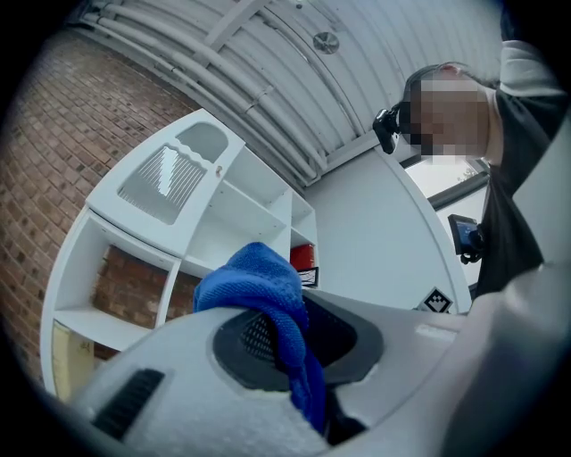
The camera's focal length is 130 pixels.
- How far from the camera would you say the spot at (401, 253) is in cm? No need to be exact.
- Roughly 75 cm
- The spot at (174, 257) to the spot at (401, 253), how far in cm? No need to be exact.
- Roughly 116 cm
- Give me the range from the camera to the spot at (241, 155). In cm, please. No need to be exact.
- Roughly 69 cm
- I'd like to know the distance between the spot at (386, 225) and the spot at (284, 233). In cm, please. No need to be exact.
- Roughly 80 cm
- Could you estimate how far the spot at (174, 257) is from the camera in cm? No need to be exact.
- Roughly 28 cm
